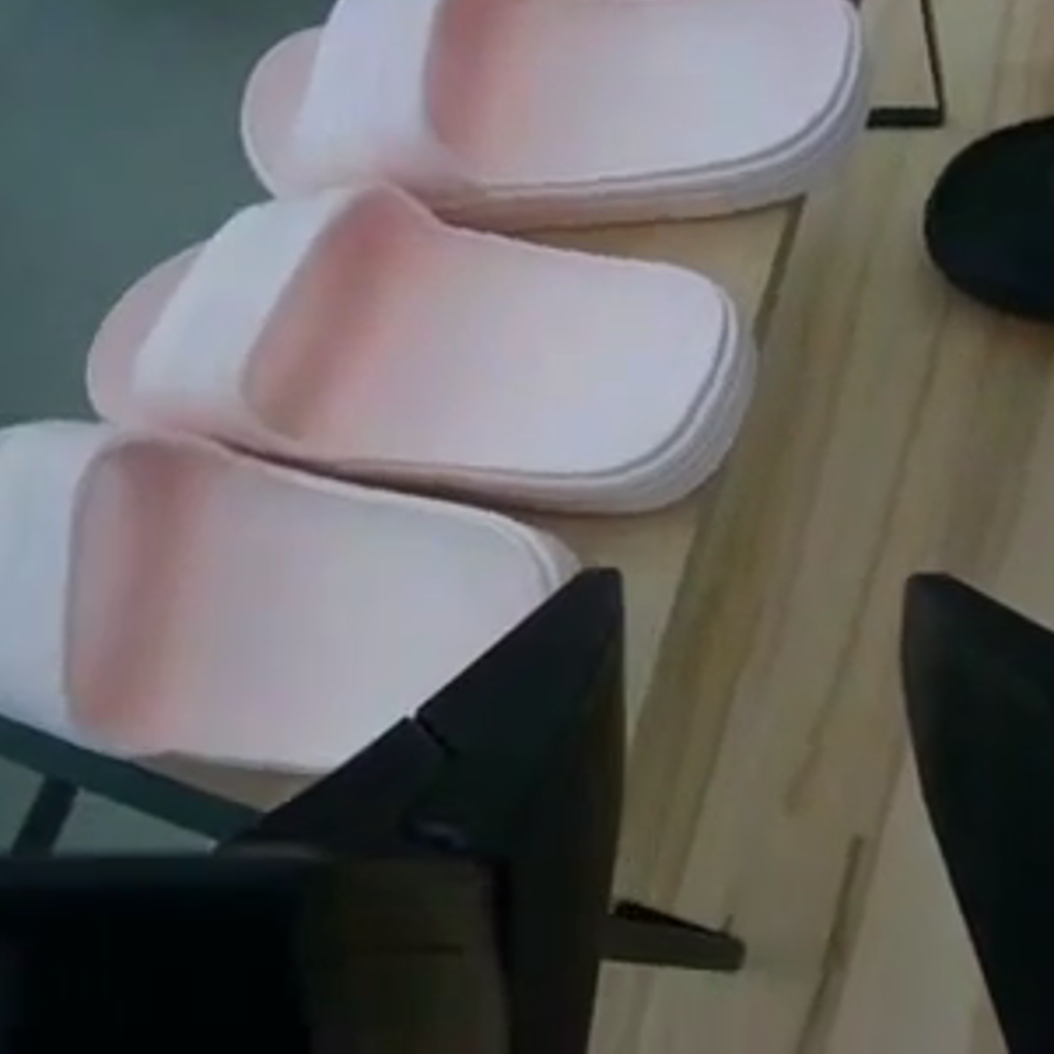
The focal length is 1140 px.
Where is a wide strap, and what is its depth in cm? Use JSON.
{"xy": [12, 639], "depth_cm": 31.2}
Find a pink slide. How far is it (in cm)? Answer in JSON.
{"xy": [369, 341], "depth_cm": 36.2}
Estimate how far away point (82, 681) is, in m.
0.310
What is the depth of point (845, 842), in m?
0.417
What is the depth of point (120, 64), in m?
2.328
